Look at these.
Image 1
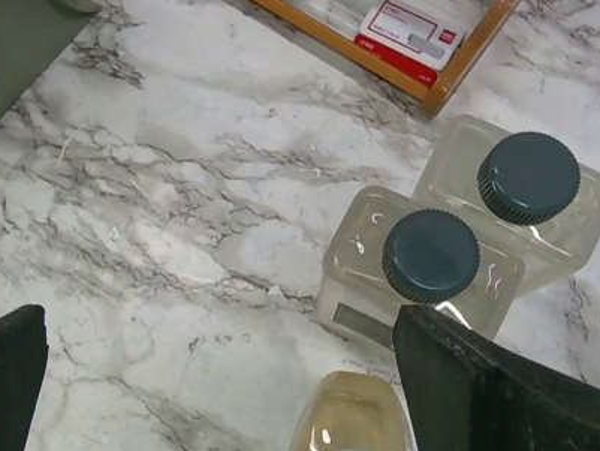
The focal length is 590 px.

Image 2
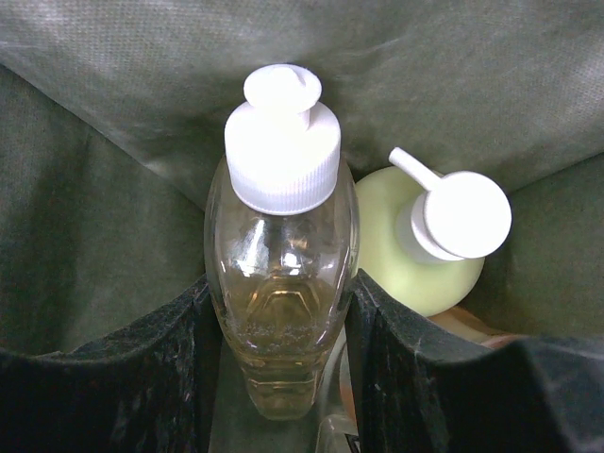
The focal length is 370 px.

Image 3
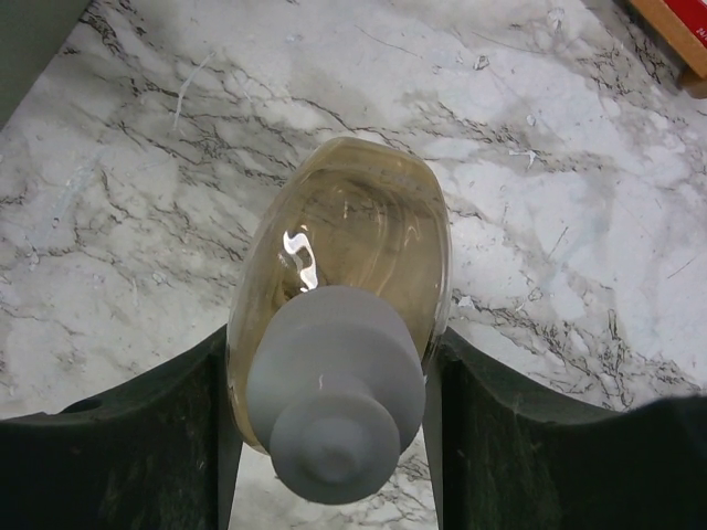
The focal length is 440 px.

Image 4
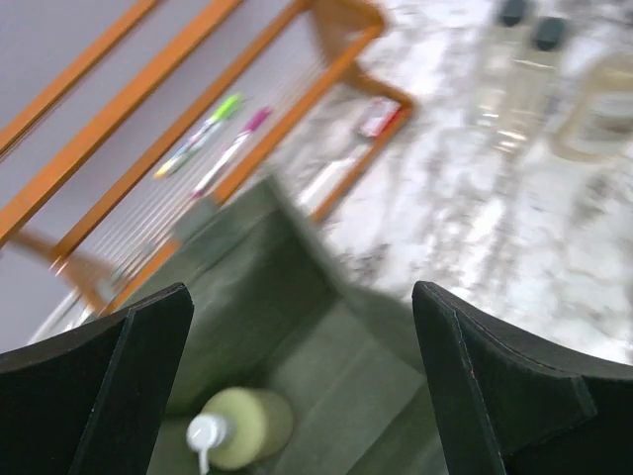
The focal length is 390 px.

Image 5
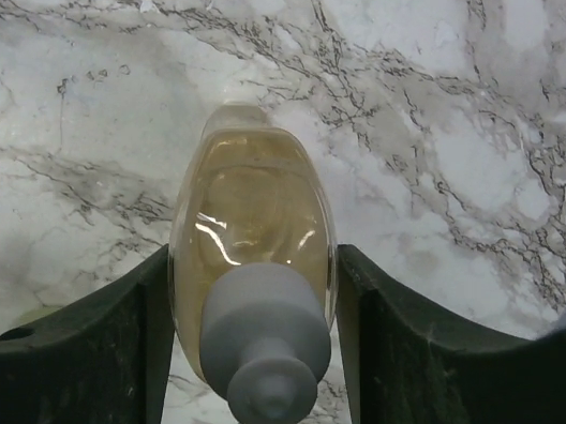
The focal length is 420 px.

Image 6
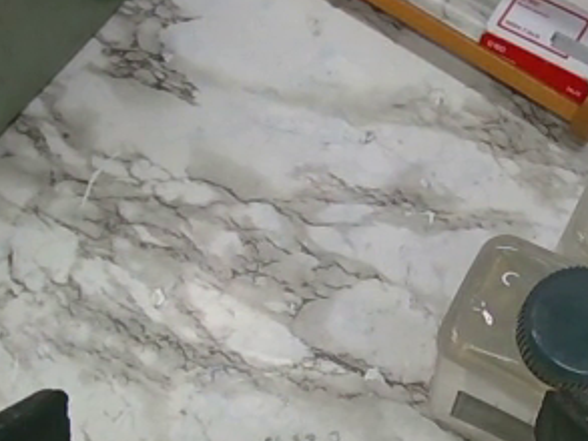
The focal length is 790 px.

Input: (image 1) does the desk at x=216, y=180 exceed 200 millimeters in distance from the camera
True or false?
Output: True
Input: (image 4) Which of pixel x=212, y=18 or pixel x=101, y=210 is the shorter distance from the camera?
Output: Pixel x=212, y=18
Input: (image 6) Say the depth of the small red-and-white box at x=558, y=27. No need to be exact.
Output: About 429 millimeters
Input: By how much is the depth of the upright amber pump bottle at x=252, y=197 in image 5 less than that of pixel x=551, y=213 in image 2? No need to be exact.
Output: 20 millimeters
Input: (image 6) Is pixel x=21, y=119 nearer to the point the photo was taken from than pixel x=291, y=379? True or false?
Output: False
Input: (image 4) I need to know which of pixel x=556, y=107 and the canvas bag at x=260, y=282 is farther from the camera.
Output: Pixel x=556, y=107
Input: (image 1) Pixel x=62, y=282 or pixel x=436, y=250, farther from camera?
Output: Pixel x=62, y=282
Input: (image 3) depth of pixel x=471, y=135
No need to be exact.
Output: About 239 millimeters
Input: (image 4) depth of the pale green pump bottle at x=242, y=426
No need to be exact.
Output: About 384 millimeters
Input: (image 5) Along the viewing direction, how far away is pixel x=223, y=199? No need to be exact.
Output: About 122 millimeters
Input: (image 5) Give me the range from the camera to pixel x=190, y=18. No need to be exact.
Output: About 233 millimeters
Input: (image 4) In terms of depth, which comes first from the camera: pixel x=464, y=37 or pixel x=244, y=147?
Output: Pixel x=244, y=147
